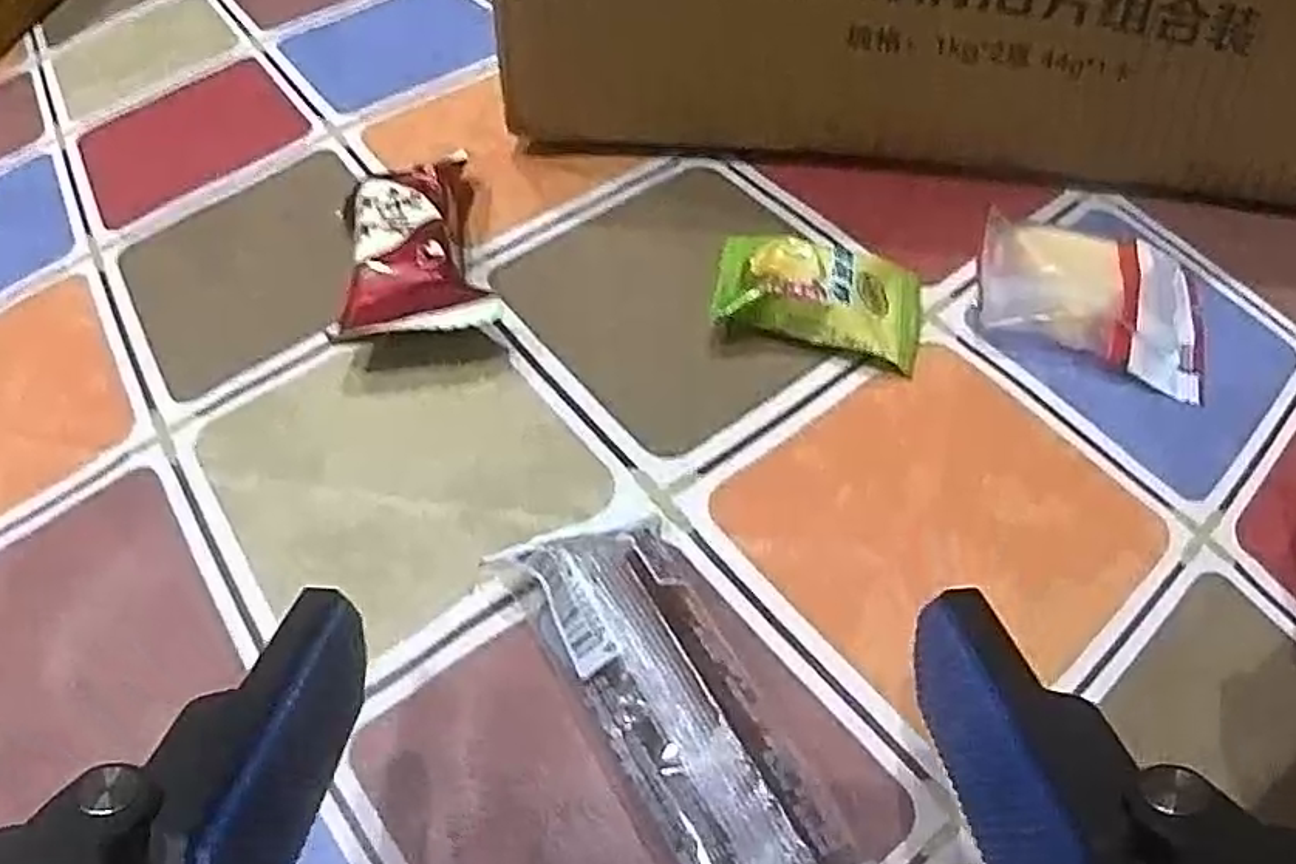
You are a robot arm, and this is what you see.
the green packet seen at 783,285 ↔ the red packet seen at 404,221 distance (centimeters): 8.0
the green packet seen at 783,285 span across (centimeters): 2.1
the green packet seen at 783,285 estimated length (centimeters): 4.4
